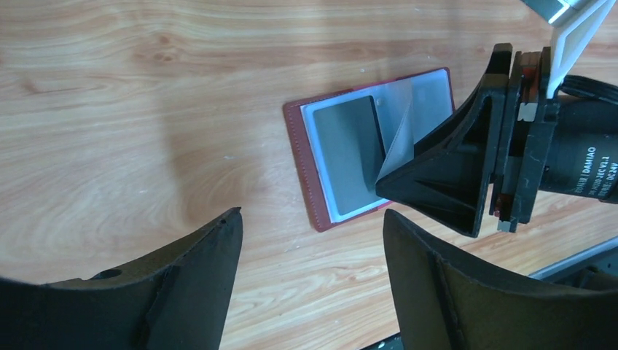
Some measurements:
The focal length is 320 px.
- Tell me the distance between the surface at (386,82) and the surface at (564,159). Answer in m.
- Approximately 0.139 metres
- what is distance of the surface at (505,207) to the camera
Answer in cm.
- Approximately 18.8 centimetres
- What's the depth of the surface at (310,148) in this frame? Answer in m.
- Approximately 0.243 metres
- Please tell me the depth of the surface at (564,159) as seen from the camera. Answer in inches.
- Approximately 6.4 inches
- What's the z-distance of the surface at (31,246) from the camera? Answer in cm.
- Approximately 18.8 centimetres
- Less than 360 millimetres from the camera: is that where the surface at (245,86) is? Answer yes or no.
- Yes
